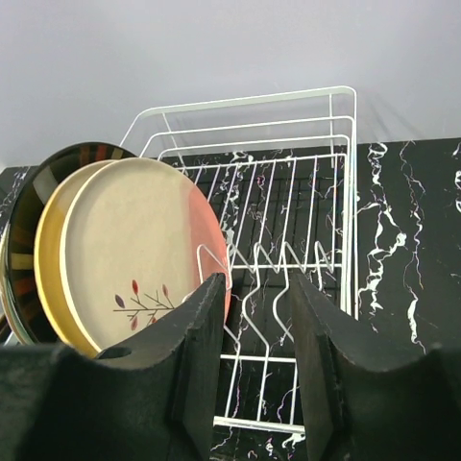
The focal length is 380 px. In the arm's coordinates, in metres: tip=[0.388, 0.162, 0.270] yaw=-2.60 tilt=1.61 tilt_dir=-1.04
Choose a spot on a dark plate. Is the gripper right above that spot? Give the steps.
Dark plate: at (58, 167)
Where the gripper would land: (325, 443)
Gap right in the image ≈ -0.181 m
Gap up in the image ≈ 0.168 m
Image right, in the arm's axes = (cos(yaw), sin(yaw)) = (cos(-2.60), sin(-2.60)) = (-0.857, -0.516)
Image up, in the arm's axes = (-sin(yaw), cos(yaw)) = (0.516, -0.857)
Move = gap right * image right + gap up * image up = -0.181 * (-0.857, -0.516) + 0.168 * (0.516, -0.857) = (0.242, -0.051) m
New position = tip + move = (0.388, 0.162) + (0.242, -0.051) = (0.630, 0.111) m
Length of the move = sqrt(0.242^2 + (-0.051)^2) = 0.247 m
Lined up (within 0.02 m)? 0.247 >= 0.02, so no
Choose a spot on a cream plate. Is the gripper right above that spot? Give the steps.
Cream plate: at (138, 223)
Where the gripper would land: (325, 443)
Gap right in the image ≈ -0.137 m
Gap up in the image ≈ 0.156 m
Image right, in the arm's axes = (cos(yaw), sin(yaw)) = (cos(-2.60), sin(-2.60)) = (-0.857, -0.516)
Image up, in the arm's axes = (-sin(yaw), cos(yaw)) = (0.516, -0.857)
Move = gap right * image right + gap up * image up = -0.137 * (-0.857, -0.516) + 0.156 * (0.516, -0.857) = (0.198, -0.063) m
New position = tip + move = (0.388, 0.162) + (0.198, -0.063) = (0.586, 0.099) m
Length of the move = sqrt(0.198^2 + (-0.063)^2) = 0.208 m
Lined up (within 0.02 m)? 0.208 >= 0.02, so no
